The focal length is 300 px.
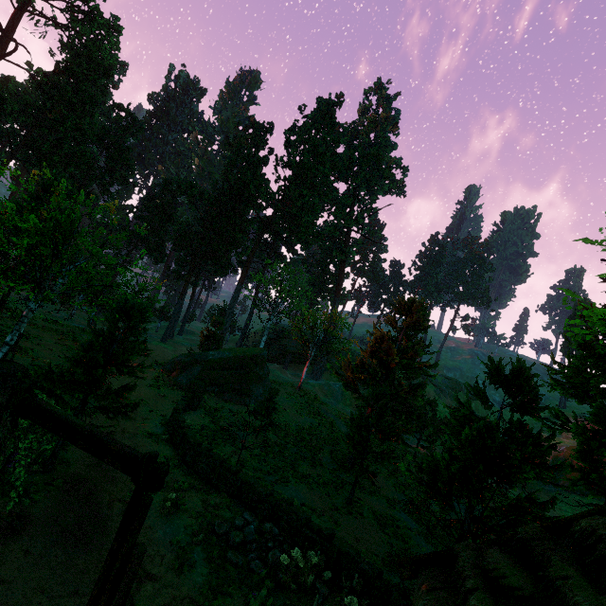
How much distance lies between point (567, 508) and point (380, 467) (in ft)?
70.2

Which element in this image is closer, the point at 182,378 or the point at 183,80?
the point at 182,378

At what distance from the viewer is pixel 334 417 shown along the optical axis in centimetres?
3108

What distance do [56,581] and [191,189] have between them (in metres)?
45.6

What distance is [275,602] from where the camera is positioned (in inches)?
313

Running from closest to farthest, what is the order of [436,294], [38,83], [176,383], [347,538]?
[347,538] → [176,383] → [38,83] → [436,294]

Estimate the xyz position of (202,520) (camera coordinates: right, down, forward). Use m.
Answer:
(-3.39, 7.31, 10.19)

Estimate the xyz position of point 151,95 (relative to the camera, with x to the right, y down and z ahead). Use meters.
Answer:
(-35.48, -48.83, 71.19)

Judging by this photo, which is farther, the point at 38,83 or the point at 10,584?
the point at 38,83

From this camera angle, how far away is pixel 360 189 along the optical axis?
164 feet

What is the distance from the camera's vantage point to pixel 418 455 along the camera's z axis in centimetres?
3100

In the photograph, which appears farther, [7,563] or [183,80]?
[183,80]

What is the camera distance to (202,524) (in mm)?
9938

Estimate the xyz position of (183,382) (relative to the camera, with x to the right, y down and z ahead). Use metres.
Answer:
(-10.39, 6.86, 26.28)

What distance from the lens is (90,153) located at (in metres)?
40.4

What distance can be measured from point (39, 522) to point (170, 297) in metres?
63.1

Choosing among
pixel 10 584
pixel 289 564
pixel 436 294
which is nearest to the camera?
pixel 10 584

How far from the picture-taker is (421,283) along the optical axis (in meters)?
68.1

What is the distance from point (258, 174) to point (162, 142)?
48.3 m

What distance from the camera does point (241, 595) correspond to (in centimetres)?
782

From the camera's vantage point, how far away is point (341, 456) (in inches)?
933

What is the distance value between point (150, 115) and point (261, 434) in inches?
3199

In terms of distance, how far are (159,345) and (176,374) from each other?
11274mm
